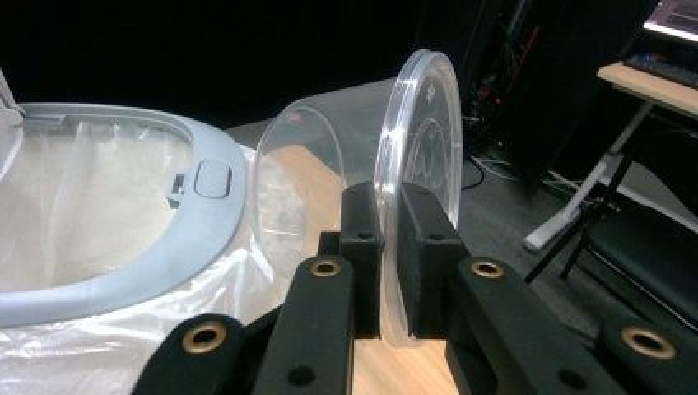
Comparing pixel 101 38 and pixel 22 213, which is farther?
pixel 101 38

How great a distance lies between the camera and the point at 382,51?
4.800 ft

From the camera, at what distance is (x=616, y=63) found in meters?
1.210

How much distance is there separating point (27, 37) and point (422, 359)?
125.9cm

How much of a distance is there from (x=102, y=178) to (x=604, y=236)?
3.647 ft

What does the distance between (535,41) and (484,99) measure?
0.341 metres

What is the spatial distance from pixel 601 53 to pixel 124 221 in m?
1.536

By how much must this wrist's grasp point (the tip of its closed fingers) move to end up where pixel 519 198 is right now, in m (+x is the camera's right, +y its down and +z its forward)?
(0.852, 0.000, 1.683)

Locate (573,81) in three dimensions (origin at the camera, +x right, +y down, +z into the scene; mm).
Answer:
(887, -455, 1398)

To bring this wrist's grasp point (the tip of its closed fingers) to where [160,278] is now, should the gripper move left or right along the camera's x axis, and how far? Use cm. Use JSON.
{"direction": "left", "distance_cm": 10.2}

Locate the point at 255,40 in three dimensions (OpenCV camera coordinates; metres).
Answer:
(-0.360, -0.612, 1.392)

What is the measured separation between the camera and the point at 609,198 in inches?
39.11

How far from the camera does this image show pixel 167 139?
0.977ft

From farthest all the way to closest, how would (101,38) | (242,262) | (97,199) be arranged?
(101,38) → (97,199) → (242,262)

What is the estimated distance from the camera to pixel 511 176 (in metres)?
1.952

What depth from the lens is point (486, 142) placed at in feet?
6.656

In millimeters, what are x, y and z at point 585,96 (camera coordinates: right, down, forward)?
(884, -376, 1325)

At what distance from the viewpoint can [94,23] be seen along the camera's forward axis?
1.036 m

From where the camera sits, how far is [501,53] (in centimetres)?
181.2

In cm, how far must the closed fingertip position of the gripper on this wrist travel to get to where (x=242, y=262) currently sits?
10.4

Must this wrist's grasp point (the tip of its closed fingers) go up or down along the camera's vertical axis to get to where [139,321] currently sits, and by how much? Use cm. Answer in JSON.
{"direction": "down", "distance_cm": 5.2}

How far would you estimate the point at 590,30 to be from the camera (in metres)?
1.339

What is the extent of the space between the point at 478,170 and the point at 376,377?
1.720m

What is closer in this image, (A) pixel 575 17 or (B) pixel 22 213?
(B) pixel 22 213

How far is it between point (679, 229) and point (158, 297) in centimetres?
135.0

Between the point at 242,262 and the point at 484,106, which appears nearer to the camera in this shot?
the point at 242,262

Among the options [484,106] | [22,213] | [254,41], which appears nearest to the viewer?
[22,213]
